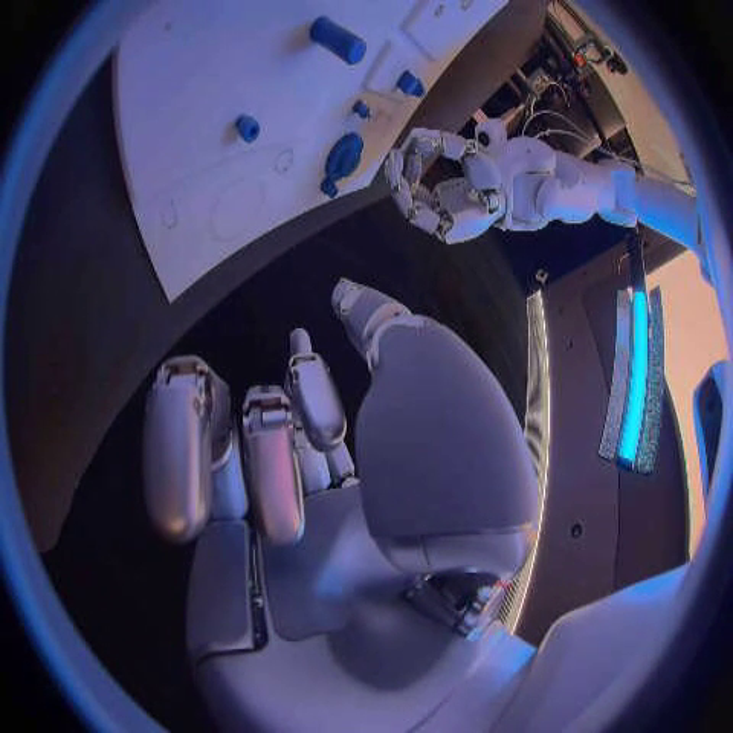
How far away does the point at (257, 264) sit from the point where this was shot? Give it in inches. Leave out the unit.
11.4

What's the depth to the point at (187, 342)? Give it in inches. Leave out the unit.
8.9

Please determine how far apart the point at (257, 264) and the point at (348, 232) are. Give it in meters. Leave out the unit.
0.231

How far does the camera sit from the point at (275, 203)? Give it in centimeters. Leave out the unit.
20.1

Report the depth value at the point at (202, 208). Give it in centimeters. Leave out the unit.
12.1

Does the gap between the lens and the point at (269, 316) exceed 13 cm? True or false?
True.

